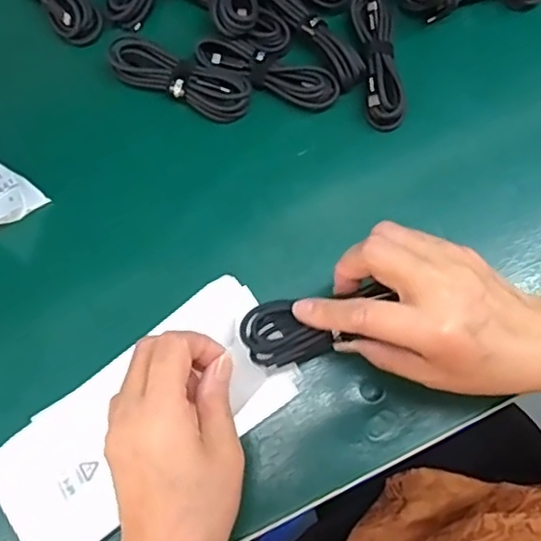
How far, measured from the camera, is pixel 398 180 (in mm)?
454

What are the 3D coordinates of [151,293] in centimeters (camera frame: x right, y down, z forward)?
(-8.5, 1.4, 46.6)

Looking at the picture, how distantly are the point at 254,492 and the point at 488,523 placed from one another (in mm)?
150

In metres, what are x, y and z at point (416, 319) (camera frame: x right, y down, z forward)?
(0.077, 0.023, 0.324)

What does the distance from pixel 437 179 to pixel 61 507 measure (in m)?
0.326

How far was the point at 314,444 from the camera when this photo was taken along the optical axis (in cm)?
41.3

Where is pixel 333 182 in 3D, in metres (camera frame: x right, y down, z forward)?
(0.049, -0.067, 0.454)

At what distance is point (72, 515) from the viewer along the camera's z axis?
0.389 m

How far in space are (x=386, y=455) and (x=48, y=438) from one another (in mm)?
211

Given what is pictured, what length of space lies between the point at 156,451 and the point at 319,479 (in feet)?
0.431

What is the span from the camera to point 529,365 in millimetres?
340

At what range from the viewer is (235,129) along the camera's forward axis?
0.470m

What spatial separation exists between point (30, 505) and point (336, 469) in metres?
0.182

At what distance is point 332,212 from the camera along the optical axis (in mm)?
449

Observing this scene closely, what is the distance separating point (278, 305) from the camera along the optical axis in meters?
0.370

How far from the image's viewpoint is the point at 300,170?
46.0cm

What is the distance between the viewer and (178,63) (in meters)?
0.464
